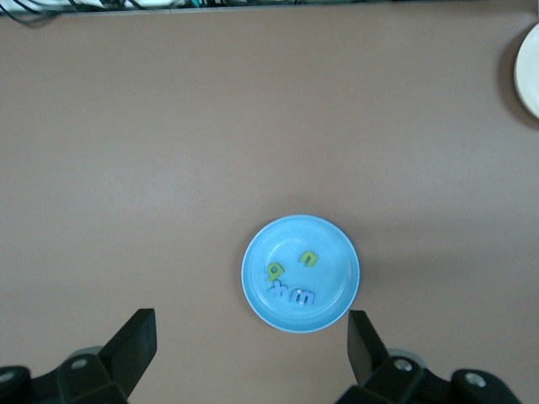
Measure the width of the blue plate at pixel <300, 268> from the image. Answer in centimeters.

around 19.8 cm

